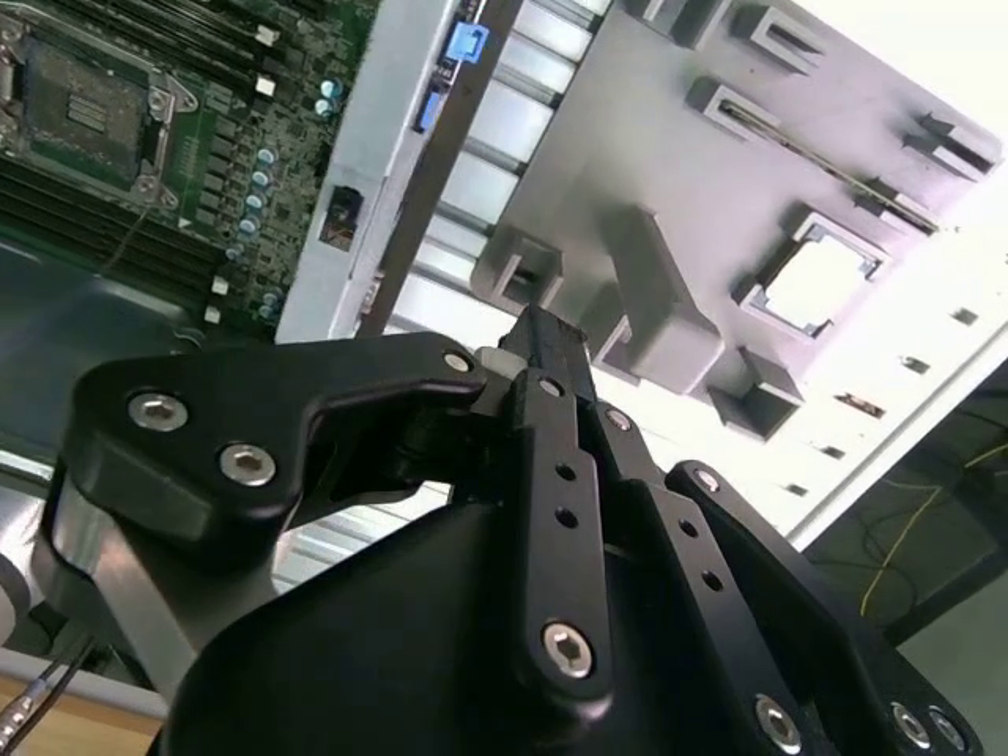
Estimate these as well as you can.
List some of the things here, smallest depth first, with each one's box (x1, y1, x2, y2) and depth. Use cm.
- metal server chassis: [36, 309, 983, 756]; 7.0 cm
- blue plastic connector: [444, 22, 490, 63]; 19.4 cm
- green circuit board: [0, 0, 380, 339]; 32.6 cm
- grey plastic tray: [471, 0, 1002, 398]; 34.4 cm

